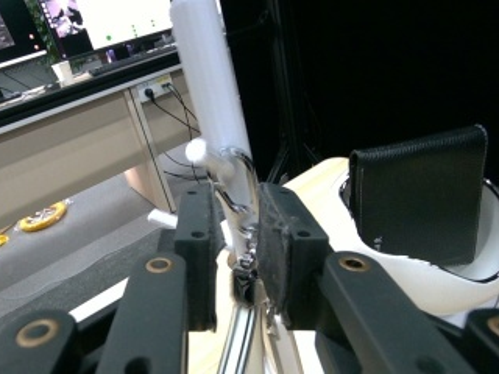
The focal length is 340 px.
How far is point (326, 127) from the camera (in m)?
1.321
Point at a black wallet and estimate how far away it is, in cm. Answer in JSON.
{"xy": [414, 190], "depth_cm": 24.2}
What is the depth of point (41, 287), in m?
1.562
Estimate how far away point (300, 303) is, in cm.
7.4
